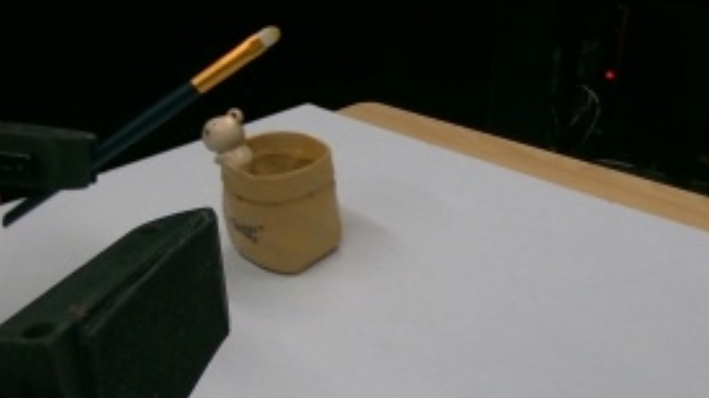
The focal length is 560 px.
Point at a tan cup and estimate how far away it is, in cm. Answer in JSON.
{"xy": [281, 214], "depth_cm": 36.0}
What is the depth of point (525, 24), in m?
1.48
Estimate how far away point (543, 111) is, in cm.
166.9
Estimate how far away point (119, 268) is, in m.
0.07
